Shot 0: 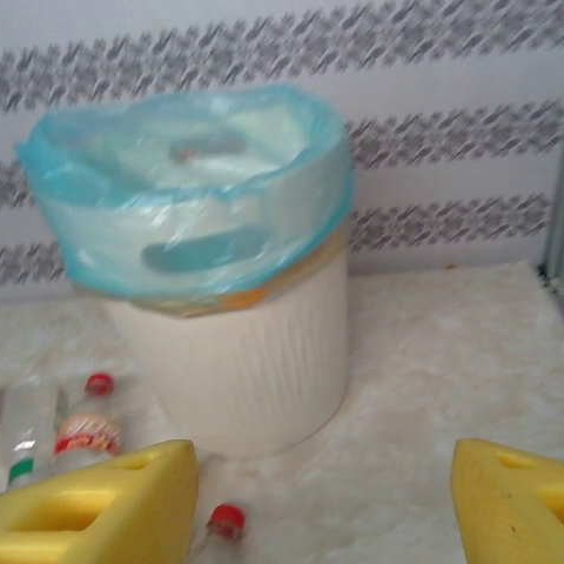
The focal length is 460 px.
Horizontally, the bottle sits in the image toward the left.
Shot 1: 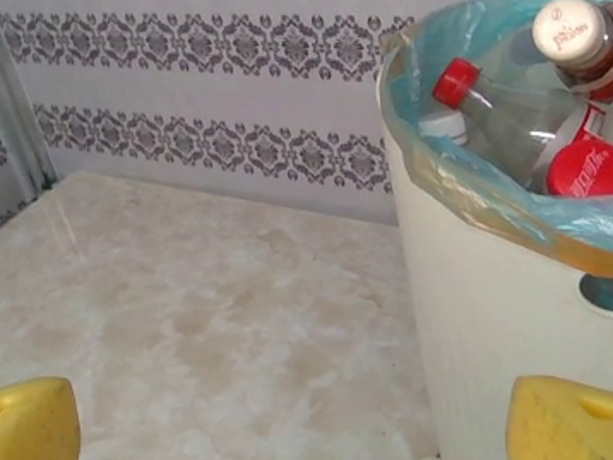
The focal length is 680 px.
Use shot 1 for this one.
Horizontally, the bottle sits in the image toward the right.
